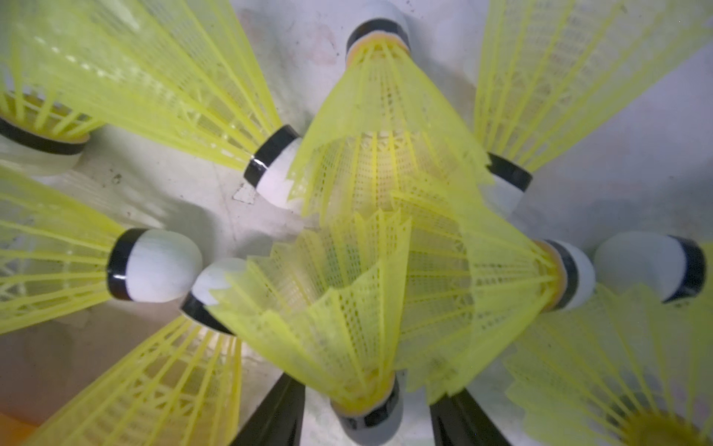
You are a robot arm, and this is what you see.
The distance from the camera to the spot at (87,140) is 10.6 centimetres.
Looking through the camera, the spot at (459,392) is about 7.5 centimetres away.
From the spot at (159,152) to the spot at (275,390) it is 10.8 centimetres.
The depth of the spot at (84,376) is 11.3 centimetres.
